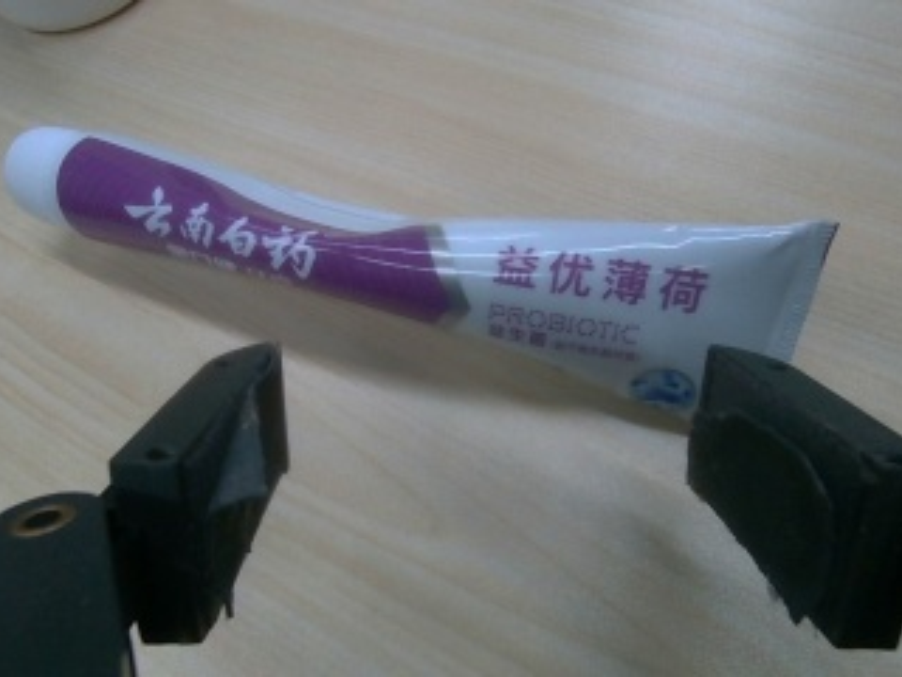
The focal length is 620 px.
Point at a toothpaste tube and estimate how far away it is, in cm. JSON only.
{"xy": [610, 297], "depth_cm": 11.7}
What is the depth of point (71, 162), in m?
0.15
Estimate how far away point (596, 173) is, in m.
0.17
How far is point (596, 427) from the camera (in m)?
0.14
